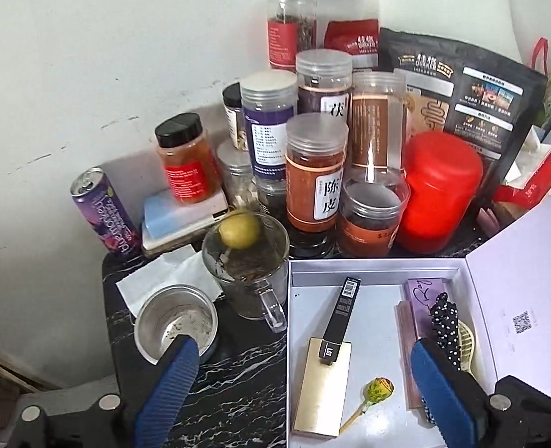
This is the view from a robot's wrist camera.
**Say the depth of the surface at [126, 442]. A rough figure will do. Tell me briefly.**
I'd say 56 mm.

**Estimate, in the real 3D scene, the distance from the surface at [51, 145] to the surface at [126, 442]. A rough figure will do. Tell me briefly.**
Best guess: 395 mm.

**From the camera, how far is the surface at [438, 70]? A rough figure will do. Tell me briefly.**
It's 331 mm away.

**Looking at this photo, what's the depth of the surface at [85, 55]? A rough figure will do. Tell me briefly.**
267 mm.

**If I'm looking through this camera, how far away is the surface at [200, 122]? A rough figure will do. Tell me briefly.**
Around 355 mm.

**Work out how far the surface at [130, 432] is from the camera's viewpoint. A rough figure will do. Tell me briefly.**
It's roughly 60 mm from the lens.

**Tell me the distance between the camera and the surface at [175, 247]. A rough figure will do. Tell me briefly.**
Estimated at 429 mm.

